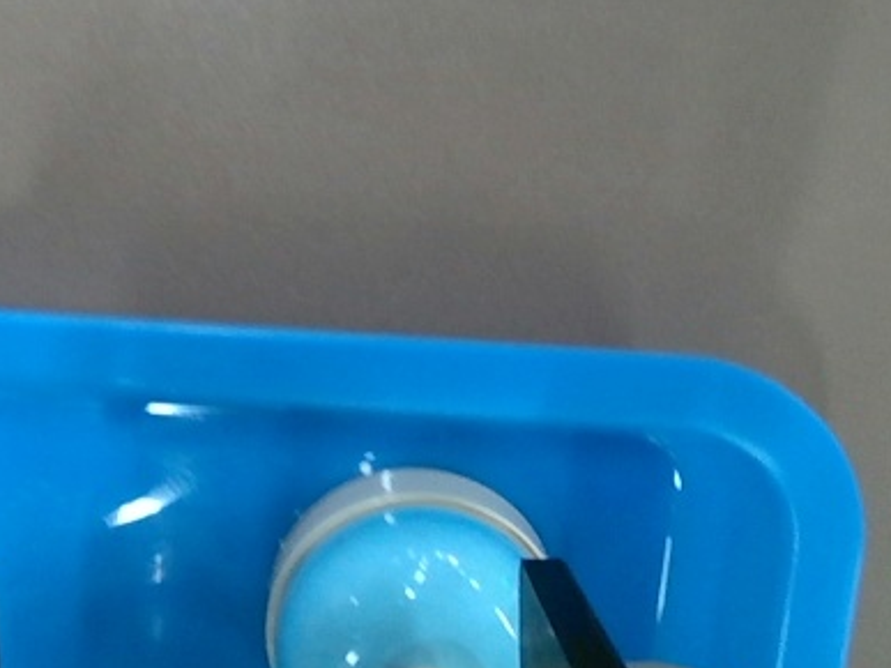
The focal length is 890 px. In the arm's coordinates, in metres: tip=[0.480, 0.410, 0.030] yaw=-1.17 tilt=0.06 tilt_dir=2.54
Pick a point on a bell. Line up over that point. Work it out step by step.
Bell: pixel (406, 641)
Going straight down, the gripper lands at: (274, 494)
Error right in the image ≈ 0.028 m
Error up in the image ≈ -0.012 m
Image right, in the arm's axes = (cos(yaw), sin(yaw)) = (cos(-1.17), sin(-1.17)) = (0.390, -0.921)
Image up, in the arm's axes = (-sin(yaw), cos(yaw)) = (0.921, 0.390)
Move = error right × image right + error up × image up = 0.028 × (0.390, -0.921) + (-0.012) × (0.921, 0.390) = (0.000, -0.030) m
Target = tip + move = (0.480, 0.410) + (0.000, -0.030) = (0.480, 0.380) m
Distance to move = √(0.000² + (-0.030)²) = 0.030 m
Already lined up (within 0.02 m)? 0.030 ≥ 0.02, so no
